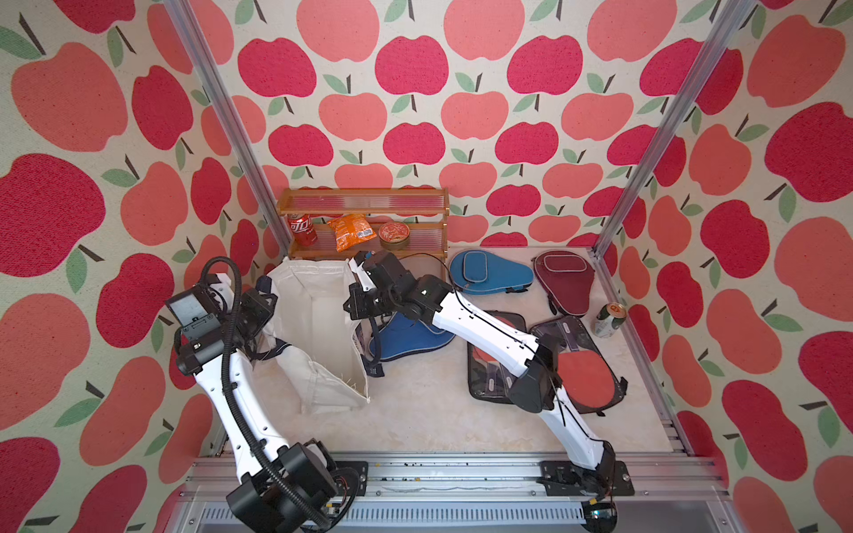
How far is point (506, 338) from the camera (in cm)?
54.9
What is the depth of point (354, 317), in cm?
67.5
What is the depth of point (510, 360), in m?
0.542
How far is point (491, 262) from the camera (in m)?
1.147
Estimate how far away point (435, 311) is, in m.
0.568
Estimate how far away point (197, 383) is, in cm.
45.7
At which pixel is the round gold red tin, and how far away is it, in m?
(393, 236), 1.003 m
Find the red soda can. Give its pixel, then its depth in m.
(301, 226), 0.957 m
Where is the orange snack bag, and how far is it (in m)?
(351, 230), 1.006 m
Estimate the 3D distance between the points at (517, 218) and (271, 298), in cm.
85.8
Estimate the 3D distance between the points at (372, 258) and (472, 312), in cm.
22.0
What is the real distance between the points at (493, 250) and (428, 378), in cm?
54.3
